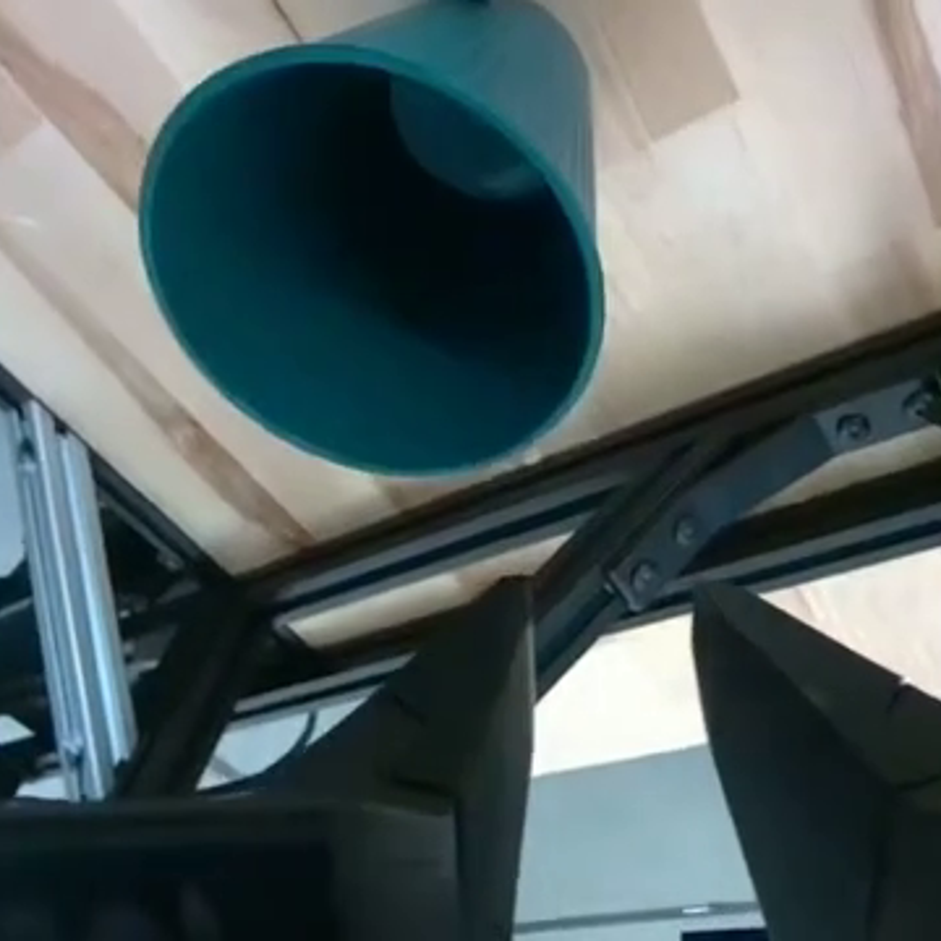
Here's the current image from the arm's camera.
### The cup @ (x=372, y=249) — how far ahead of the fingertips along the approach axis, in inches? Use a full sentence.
The fingertips would come level with the cup @ (x=372, y=249) after a forward move of 4.7in.

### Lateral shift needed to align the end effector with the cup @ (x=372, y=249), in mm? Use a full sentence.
To line the gripper up with the cup @ (x=372, y=249), it needs to move 55mm left.

